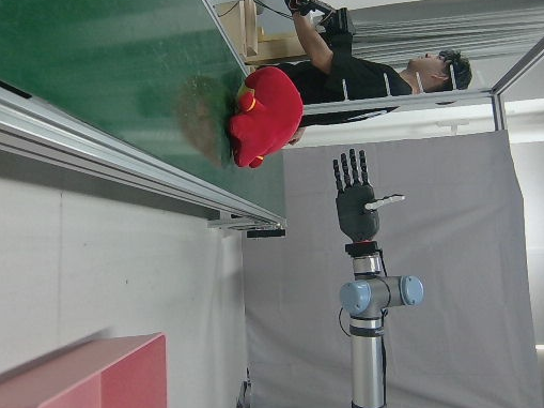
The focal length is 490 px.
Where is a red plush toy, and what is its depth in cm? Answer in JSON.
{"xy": [265, 122], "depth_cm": 81.1}
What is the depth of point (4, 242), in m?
0.544
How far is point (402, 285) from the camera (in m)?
1.252
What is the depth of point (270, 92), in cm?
82.4
